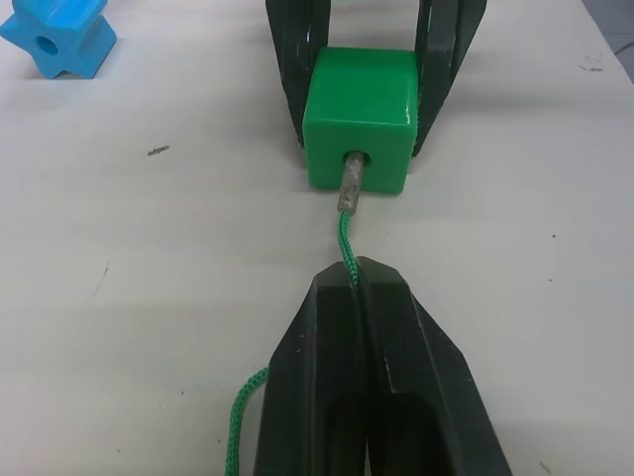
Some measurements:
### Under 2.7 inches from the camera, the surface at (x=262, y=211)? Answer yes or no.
no

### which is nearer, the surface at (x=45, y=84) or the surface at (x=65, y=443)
surface at (x=65, y=443)

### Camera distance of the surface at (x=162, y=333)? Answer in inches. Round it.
4

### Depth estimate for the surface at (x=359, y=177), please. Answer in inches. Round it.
4

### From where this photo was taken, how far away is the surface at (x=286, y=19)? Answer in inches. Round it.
4

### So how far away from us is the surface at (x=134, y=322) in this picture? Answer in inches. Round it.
4

